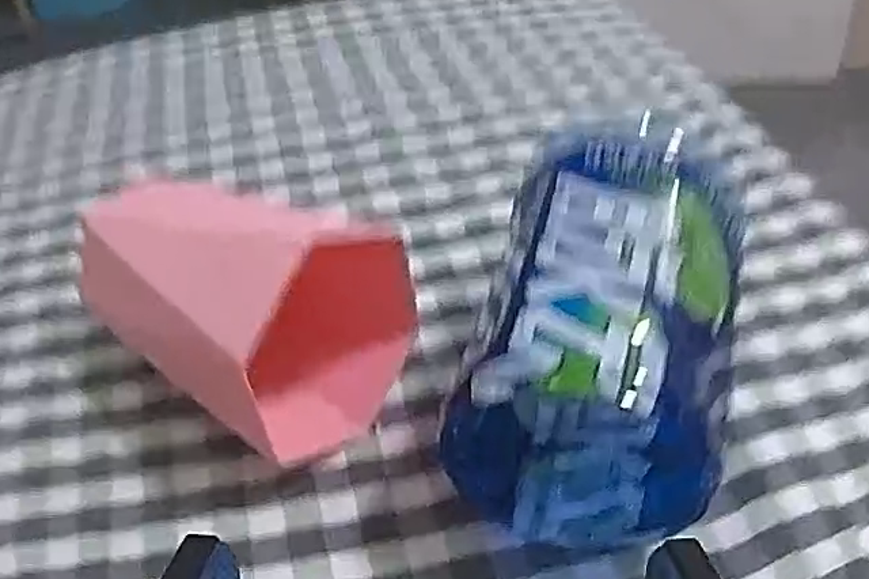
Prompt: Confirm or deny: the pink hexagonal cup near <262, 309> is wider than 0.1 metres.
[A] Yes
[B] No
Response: B

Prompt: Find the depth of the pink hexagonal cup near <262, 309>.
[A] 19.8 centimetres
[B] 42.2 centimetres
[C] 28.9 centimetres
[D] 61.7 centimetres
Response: A

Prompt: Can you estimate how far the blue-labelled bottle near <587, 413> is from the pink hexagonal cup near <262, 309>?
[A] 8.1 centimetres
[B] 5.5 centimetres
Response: A

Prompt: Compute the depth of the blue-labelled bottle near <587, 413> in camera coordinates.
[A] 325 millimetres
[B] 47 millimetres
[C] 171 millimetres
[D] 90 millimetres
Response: C

